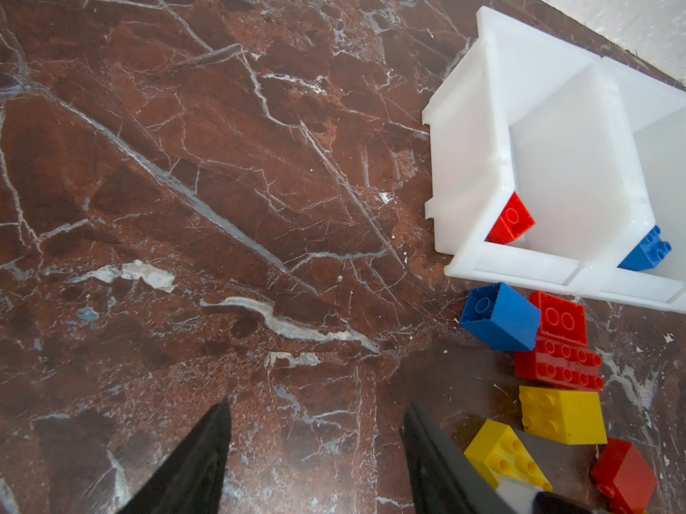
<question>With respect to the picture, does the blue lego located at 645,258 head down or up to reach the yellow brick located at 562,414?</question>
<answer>Down.</answer>
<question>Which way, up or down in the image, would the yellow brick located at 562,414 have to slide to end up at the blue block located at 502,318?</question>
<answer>Up.</answer>
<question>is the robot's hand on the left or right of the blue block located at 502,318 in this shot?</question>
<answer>Left.</answer>
